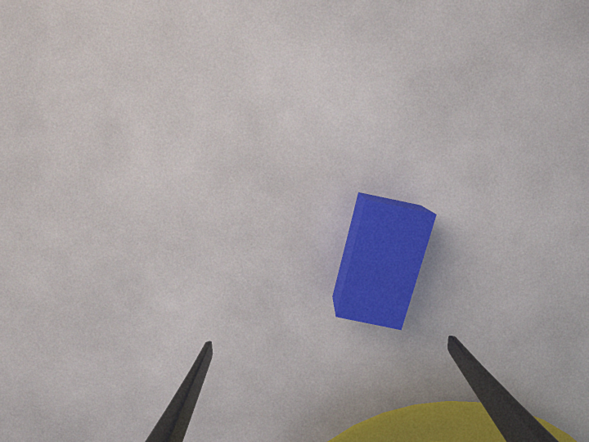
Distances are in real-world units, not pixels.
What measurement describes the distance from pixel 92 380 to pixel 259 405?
0.343ft

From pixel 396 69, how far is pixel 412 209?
6.9 centimetres

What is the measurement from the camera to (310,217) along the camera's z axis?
193mm

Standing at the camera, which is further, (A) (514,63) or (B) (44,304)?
(B) (44,304)

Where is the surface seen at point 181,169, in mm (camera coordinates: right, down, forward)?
(-60, -27, 189)

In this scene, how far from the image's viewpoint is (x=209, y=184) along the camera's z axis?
7.49 inches

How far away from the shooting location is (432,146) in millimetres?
183

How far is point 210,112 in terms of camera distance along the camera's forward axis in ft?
0.597

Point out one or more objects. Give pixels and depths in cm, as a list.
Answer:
- block (381, 260): 17.3 cm

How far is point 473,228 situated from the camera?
0.192 meters

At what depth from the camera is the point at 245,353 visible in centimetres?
21.3

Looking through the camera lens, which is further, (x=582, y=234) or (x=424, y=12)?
(x=582, y=234)

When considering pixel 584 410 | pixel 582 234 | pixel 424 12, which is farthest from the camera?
pixel 584 410

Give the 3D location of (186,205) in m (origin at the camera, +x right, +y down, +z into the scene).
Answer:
(-0.058, -0.009, 0.193)

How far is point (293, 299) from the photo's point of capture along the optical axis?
0.204 metres

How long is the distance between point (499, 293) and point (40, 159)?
26.0 cm

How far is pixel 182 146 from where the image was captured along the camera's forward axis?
186 mm

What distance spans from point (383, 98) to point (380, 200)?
0.052m
